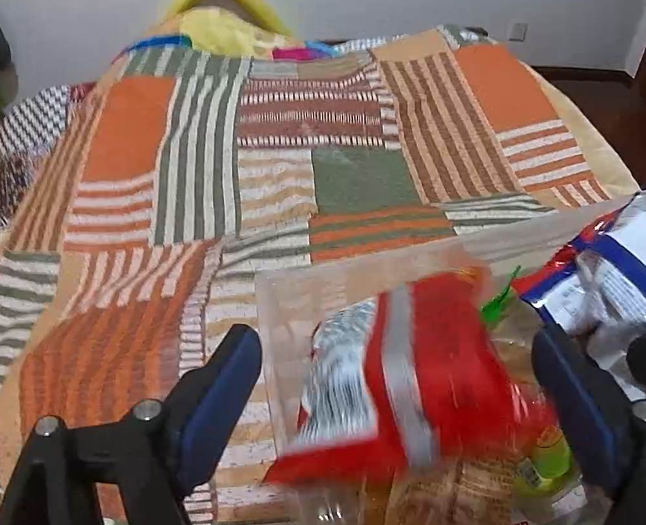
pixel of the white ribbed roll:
No white ribbed roll in this image.
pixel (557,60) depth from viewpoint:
1.515 meters.
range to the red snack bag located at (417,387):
0.108 meters.
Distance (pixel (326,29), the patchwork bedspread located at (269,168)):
1.152 meters.
